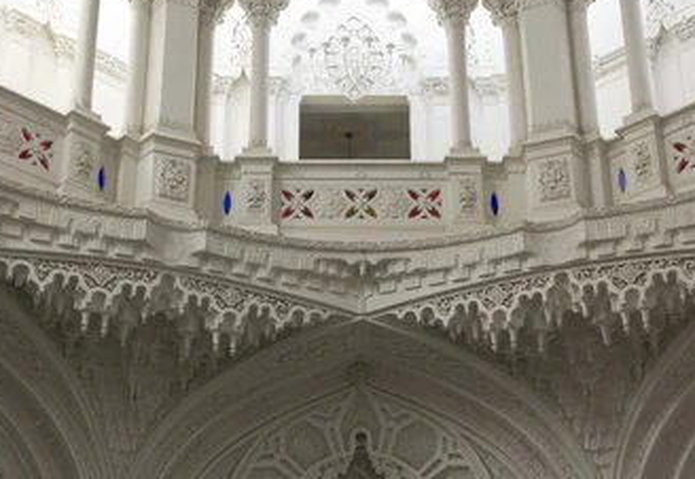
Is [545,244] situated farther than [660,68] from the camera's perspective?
No

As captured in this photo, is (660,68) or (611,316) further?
(660,68)

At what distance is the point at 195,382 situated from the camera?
946 cm

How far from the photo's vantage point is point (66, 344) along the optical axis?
29.5 feet

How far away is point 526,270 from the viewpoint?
864 cm

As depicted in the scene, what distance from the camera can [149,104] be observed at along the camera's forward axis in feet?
32.2

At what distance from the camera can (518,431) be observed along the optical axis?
378 inches

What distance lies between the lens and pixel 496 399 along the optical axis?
31.6ft

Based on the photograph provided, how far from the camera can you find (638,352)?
357 inches

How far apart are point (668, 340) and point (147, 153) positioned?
14.5ft

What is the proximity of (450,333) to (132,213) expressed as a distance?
2665 mm

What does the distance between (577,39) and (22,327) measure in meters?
5.28

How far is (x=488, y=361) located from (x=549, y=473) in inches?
42.0

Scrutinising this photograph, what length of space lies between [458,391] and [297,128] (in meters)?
5.01

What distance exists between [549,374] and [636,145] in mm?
1977

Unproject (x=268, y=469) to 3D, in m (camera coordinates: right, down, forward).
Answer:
(-0.67, 1.95, 9.76)

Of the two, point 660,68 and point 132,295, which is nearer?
point 132,295

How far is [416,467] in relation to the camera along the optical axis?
9786 millimetres

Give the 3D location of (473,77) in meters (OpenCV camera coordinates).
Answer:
(1.50, -1.92, 13.73)

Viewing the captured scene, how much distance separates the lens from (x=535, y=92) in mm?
9867

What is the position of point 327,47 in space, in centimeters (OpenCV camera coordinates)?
(-24, -233, 1405)
